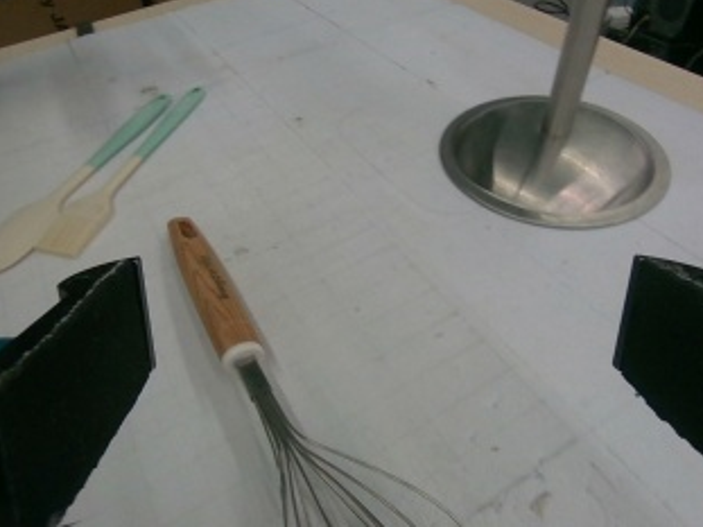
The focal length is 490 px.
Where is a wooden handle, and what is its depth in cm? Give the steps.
Position in the image: (215, 295)
Edges: (193, 299), (229, 280)
Size in pixels = sqrt((229 - 193)^2 + (299 - 280)^2) = 41 px
Real size ≈ 2.0 cm
Depth = focal length * real size / size in pixels = 490 * 2.0 / 41 = 23.9 cm
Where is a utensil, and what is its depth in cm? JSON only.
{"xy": [7, 243], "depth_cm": 31.9}
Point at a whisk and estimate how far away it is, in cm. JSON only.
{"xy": [337, 491], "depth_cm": 19.9}
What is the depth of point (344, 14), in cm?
52.8
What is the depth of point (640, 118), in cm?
35.8
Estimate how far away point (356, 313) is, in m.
0.259
